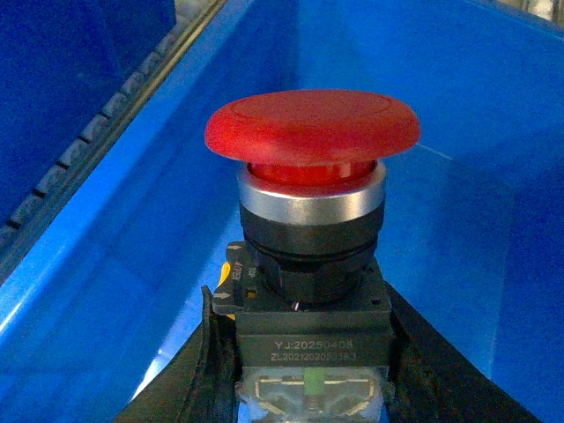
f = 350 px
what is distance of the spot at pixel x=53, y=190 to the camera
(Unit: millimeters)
Approx. 389 millimeters

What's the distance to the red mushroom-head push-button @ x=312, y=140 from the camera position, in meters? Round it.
Approx. 0.06 meters

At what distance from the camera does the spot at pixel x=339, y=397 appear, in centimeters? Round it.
Approx. 8 centimeters

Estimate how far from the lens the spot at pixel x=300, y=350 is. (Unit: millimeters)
Approx. 76 millimeters

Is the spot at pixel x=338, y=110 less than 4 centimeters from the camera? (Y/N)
N

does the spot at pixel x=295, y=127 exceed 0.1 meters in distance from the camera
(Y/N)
N

